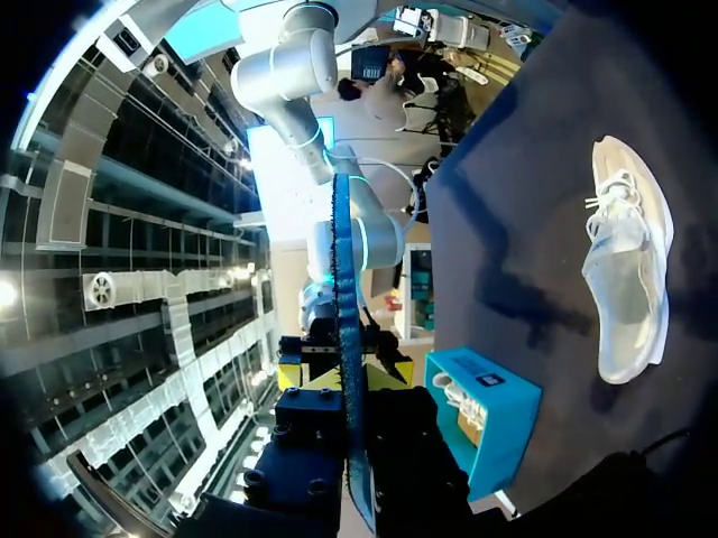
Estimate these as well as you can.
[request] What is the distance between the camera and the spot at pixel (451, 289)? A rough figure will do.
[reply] The camera is 79 centimeters from the spot at pixel (451, 289).
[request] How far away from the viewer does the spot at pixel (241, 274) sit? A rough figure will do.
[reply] The depth is 661 centimeters.
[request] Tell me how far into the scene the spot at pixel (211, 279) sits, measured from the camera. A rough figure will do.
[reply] It's about 520 centimeters away.
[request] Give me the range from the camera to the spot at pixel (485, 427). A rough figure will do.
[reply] 30 centimeters, roughly.
